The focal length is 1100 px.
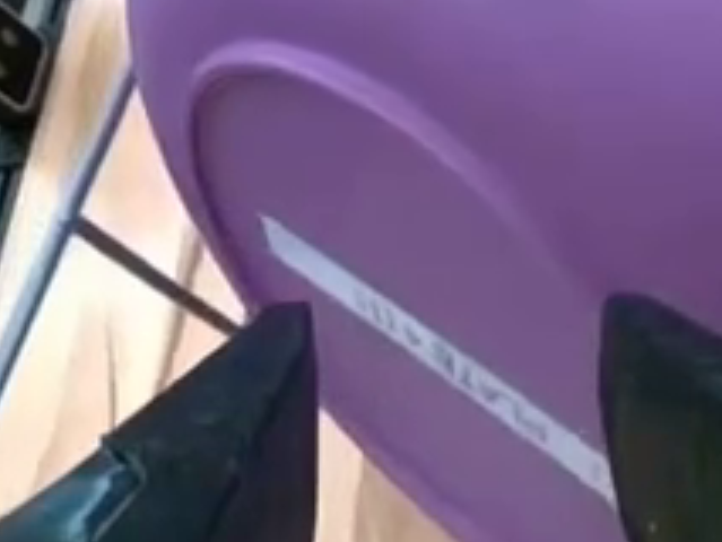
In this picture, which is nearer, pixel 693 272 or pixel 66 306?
pixel 693 272

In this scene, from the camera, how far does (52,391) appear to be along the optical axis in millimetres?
432

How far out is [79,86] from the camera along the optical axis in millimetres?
507

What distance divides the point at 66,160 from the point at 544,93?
41.1 cm

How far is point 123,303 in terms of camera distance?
0.433 m

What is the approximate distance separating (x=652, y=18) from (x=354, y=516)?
26.5 centimetres

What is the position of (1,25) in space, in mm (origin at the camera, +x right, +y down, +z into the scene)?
(-164, -113, 500)

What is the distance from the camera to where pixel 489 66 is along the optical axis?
0.111 meters

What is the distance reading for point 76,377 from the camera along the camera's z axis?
429 millimetres

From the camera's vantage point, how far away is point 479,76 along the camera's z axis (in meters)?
0.112

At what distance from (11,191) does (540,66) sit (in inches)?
16.87

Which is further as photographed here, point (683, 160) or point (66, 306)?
point (66, 306)

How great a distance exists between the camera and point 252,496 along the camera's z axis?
0.074m

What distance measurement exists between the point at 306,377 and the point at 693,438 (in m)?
0.031

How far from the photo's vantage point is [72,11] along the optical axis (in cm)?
53.6

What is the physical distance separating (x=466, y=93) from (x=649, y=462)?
1.64 inches

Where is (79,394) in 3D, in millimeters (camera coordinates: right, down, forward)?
(-106, 46, 424)

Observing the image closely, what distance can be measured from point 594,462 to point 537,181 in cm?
4.7

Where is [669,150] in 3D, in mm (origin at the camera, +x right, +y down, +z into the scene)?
(29, -12, 105)

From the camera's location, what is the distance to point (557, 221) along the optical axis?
0.369 feet
